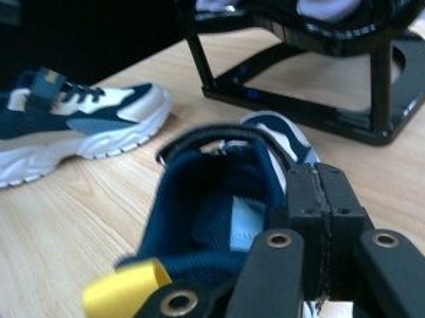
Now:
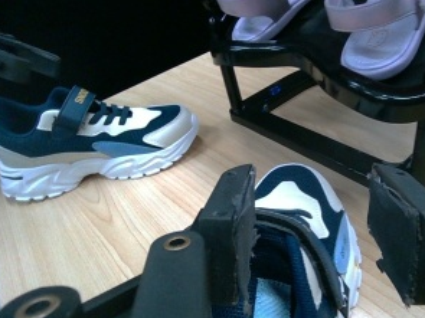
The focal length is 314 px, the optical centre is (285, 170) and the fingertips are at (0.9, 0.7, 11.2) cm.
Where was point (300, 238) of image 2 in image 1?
[266, 141]
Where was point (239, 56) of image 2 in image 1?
[204, 25]
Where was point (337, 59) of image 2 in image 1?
[294, 10]
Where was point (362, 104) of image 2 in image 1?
[320, 46]
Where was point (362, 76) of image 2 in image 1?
[318, 21]
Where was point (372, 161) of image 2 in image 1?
[338, 113]
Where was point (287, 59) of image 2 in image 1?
[248, 21]
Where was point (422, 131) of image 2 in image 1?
[376, 67]
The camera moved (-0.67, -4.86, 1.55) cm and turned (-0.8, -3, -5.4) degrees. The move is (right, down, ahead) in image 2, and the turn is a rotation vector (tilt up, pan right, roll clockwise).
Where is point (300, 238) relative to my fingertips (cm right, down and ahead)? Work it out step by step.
Match in image 1: (266, 141)
Lens distortion: small
Corrected for the turn = (266, 141) rotated by (0.8, 3, 5.4) degrees = (285, 136)
Disparity in y = 136 − 238 = -102 px
Pixels from centre = 136 − 170 = -34 px
Depth = (focal length × move down − pixels from centre × move ahead) ÷ disparity = (314 × (-4.86) − (-34) × 1.55) ÷ (-102) = (-1526.04 − (-52.7)) ÷ (-102) = -1473.34 ÷ (-102) = 14.4 cm
Right of the camera = (x − centre x) × depth ÷ focal length = (300 − 285) × 14.4 ÷ 314 = 0.7 cm
Down from the camera = (y − centre y) × depth ÷ focal length = (238 − 170) × 14.4 ÷ 314 = 3.1 cm
From the fingertips = (right, down, depth) − fingertips = (0.7, 3.1, 14.4) − (0.9, 0.7, 11.2) = (-0.2, 2.4, 3.2) cm
Would closing now pinch that exact spot? no
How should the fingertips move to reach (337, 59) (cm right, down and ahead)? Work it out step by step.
Match in image 1: (294, 10)
Lens distortion: small
Corrected for the turn = (294, 10) rotated by (0.8, 3, 5.4) degrees = (326, 6)
Disparity in y = 6 − 59 = -53 px
Pixels from centre = 6 − 170 = -164 px
Depth = (focal length × move down − pixels from centre × move ahead) ÷ disparity = (314 × (-4.86) − (-164) × 1.55) ÷ (-53) = (-1526.04 − (-254.2)) ÷ (-53) = -1271.84 ÷ (-53) = 24.0 cm
Right of the camera = (x − centre x) × depth ÷ focal length = (337 − 285) × 24.0 ÷ 314 = 4.0 cm
Down from the camera = (y − centre y) × depth ÷ focal length = (59 − 170) × 24.0 ÷ 314 = -8.5 cm
From the fingertips = (right, down, depth) − fingertips = (4.0, -8.5, 24.0) − (0.9, 0.7, 11.2) = (3.1, -9.2, 12.8) cm
Would closing now pinch that exact spot? no
